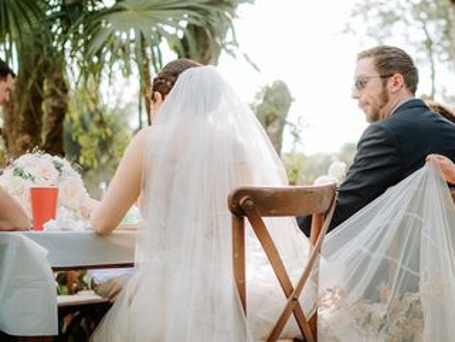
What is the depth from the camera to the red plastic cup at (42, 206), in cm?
371.7
